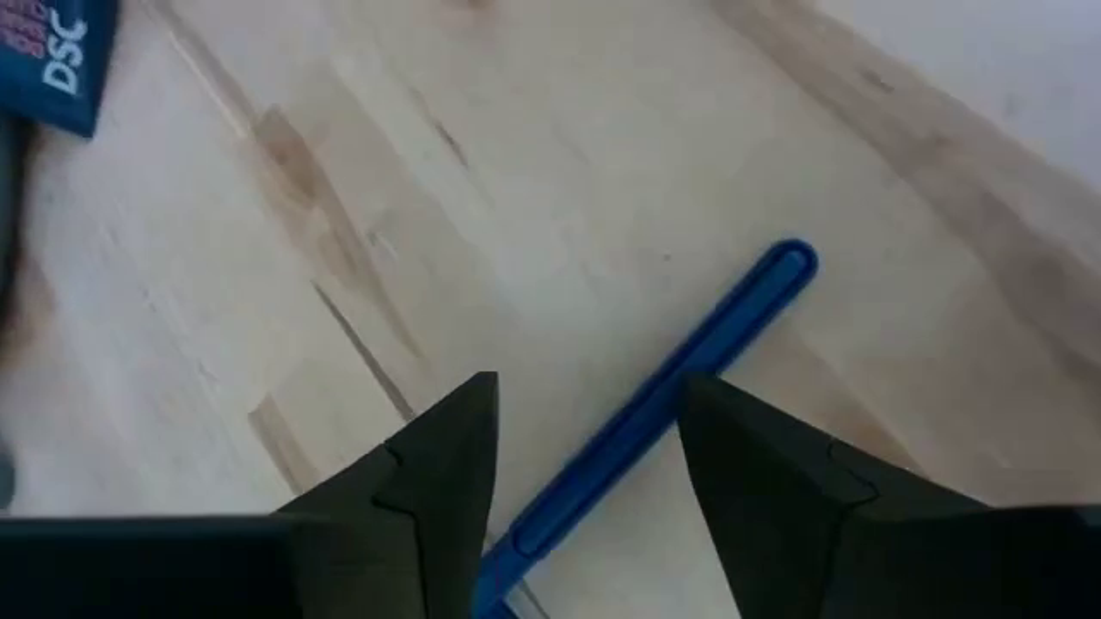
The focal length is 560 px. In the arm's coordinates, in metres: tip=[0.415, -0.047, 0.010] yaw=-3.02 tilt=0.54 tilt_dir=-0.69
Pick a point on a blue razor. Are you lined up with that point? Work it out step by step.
Blue razor: pixel (690, 351)
Going straight down, the gripper lands at: (624, 390)
Error right in the image: about 0.015 m
Error up in the image: about 0.009 m
Image right, in the arm's axes = (cos(yaw), sin(yaw)) = (cos(-3.02), sin(-3.02)) = (-0.993, -0.121)
Image up, in the arm's axes = (-sin(yaw), cos(yaw)) = (0.121, -0.993)
Move = error right * image right + error up * image up = 0.015 * (-0.993, -0.121) + 0.009 * (0.121, -0.993) = (-0.014, -0.011) m
New position = tip + move = (0.415, -0.047) + (-0.014, -0.011) = (0.401, -0.058) m
Length of the move = sqrt((-0.014)^2 + (-0.011)^2) = 0.018 m
Lined up (within 0.02 m)? 0.018 < 0.02, so yes
